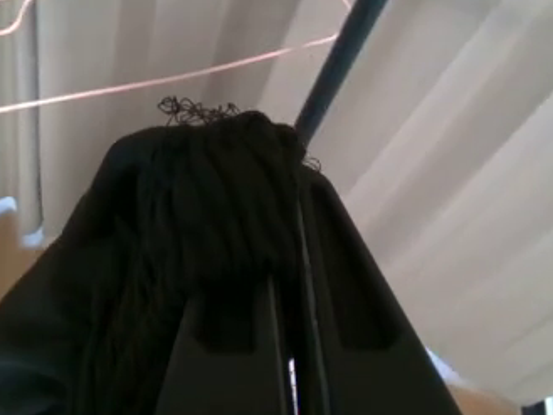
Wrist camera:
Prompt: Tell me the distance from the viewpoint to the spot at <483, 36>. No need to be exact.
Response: About 81 cm.

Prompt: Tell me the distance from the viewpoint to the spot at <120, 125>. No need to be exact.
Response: About 110 cm.

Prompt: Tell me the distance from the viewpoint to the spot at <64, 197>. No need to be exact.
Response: About 129 cm.

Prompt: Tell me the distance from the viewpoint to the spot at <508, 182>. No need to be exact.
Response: About 101 cm.

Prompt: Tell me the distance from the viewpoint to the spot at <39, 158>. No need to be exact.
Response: About 116 cm.

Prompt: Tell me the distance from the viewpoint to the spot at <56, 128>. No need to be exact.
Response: About 109 cm.

